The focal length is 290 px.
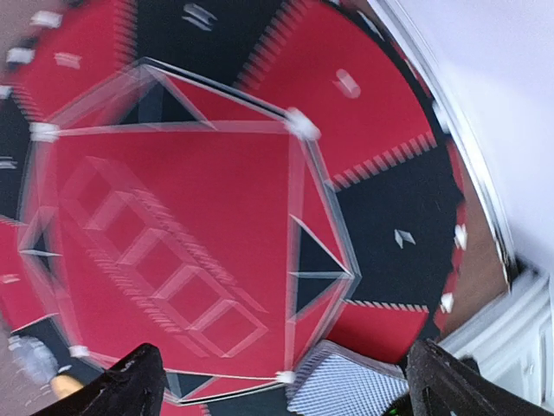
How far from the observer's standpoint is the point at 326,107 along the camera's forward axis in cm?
18.7

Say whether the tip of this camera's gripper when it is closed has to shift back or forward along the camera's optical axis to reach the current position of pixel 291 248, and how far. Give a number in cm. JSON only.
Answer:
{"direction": "forward", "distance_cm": 11.0}

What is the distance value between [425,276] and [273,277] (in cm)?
12.0

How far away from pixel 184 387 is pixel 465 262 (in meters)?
0.27

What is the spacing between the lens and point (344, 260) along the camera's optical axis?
0.671 feet

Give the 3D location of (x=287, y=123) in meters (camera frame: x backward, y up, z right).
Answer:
(-0.188, 0.054, 0.005)

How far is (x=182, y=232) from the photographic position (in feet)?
0.65

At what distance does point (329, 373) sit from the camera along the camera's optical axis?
0.19 metres

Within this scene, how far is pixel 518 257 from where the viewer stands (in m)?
0.25

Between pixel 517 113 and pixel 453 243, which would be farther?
pixel 453 243

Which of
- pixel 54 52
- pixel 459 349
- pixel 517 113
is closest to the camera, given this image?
pixel 517 113

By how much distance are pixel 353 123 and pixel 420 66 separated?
0.07 metres

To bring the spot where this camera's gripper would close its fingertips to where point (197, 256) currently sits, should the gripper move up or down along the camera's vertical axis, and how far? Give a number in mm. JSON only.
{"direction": "up", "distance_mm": 19}

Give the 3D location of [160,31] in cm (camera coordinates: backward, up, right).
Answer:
(-17.3, 12.5, -8.6)

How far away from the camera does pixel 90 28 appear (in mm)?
169

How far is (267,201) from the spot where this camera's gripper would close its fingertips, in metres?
0.12

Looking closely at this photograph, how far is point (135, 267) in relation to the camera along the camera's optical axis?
0.20 meters

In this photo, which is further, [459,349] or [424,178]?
[459,349]

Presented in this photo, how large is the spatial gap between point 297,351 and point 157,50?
251 mm

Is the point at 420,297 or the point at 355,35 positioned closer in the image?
the point at 355,35

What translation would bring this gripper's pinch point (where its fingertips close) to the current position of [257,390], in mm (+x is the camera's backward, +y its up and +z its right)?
(-131, -107, -22)

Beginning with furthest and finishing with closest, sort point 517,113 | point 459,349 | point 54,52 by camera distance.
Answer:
1. point 459,349
2. point 54,52
3. point 517,113

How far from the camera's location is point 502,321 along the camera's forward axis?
228mm

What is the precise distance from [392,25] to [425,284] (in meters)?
0.20

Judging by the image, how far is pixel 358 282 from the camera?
208 millimetres

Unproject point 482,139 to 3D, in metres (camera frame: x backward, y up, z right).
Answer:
(-0.192, 0.053, 0.161)

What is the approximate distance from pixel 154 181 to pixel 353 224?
142mm
